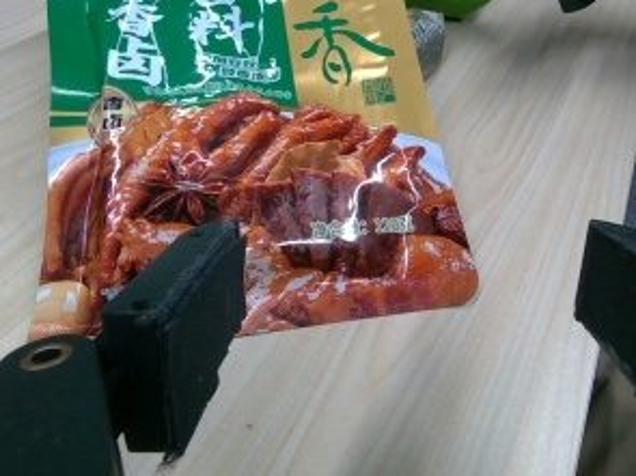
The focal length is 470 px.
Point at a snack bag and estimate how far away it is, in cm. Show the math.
Pixel: (242, 110)
Edges: (50, 148), (438, 148)
Apparent size = 438 - 50 = 388 px
True size: about 15.7 cm
Distance from the camera = focal length * true size / apparent size = 470 * 15.7 / 388 = 19.0 cm
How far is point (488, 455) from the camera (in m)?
0.15
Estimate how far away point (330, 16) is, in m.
0.22
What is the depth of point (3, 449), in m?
0.05
